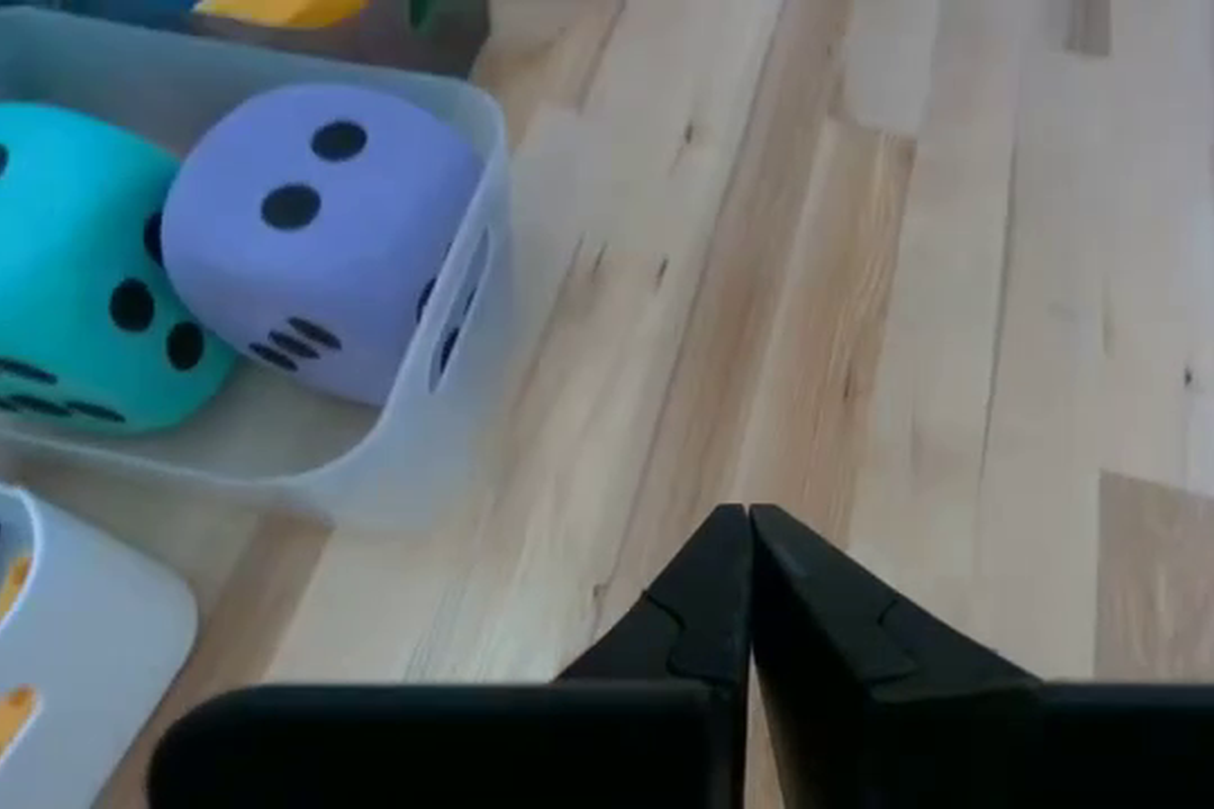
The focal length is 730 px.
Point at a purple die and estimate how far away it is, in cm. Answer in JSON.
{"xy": [324, 225], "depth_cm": 20.7}
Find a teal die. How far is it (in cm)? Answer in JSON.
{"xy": [66, 268], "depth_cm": 20.4}
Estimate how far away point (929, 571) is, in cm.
25.5
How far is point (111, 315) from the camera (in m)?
0.216
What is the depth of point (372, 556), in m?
0.253
